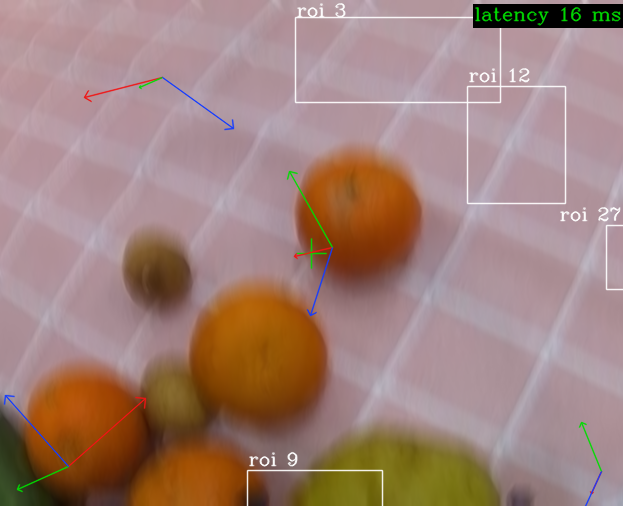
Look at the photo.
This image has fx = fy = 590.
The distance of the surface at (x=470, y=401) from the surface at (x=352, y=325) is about 0.05 metres.
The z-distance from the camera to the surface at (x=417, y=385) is 0.20 metres.
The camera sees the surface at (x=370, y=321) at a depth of 0.22 metres.
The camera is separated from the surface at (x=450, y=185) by 0.23 metres.
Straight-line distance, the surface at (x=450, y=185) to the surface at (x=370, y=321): 0.06 metres.
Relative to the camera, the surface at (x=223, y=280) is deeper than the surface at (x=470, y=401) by 0.04 metres.
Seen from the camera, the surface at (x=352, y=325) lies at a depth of 0.22 metres.
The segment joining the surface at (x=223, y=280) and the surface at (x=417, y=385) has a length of 0.09 metres.
